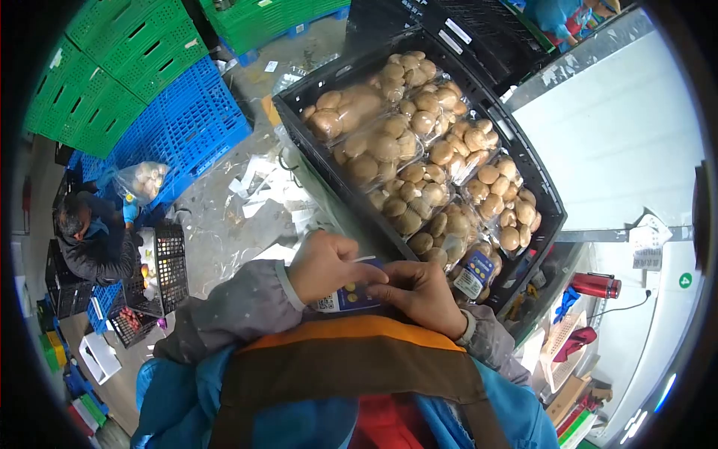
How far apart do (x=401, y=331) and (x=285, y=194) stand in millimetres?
1148

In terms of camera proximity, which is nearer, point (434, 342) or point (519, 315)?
point (434, 342)

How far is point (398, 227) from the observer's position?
0.421 metres

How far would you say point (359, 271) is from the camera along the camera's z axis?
244mm

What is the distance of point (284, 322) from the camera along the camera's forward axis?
0.203 metres

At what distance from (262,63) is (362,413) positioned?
72.03 inches

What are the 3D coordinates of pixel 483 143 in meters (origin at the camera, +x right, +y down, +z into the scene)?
(0.259, -0.161, 0.417)

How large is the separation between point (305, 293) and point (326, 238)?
0.206 feet

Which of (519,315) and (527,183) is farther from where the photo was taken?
(519,315)

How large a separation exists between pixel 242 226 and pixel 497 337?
128.6 cm

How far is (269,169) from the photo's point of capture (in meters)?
1.205

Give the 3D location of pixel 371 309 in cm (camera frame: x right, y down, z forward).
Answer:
(1.2, 10.7, 25.9)

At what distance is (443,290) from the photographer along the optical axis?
0.783 ft

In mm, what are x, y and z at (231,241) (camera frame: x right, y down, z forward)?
(-754, 127, 1180)

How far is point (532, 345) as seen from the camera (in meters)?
0.518

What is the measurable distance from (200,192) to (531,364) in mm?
1830

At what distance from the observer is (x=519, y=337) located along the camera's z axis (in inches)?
20.56

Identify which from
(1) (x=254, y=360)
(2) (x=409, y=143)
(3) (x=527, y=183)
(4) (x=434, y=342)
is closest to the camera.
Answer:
(1) (x=254, y=360)

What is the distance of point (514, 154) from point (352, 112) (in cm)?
39.7

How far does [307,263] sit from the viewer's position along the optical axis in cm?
23.2

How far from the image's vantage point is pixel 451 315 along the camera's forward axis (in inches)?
9.01

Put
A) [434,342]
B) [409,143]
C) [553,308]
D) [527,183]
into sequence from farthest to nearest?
1. [553,308]
2. [527,183]
3. [409,143]
4. [434,342]
